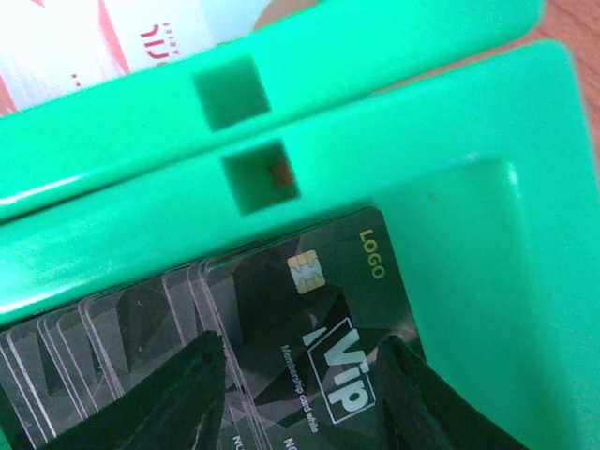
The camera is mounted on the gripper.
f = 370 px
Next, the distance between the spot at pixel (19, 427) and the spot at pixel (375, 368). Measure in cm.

10.9 centimeters

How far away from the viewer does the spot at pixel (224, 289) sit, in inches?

4.0 inches

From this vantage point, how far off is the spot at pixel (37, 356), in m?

0.106 meters

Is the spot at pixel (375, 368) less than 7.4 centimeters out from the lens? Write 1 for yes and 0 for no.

0

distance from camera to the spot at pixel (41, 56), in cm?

9.9 centimeters

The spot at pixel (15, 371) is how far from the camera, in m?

0.107 meters

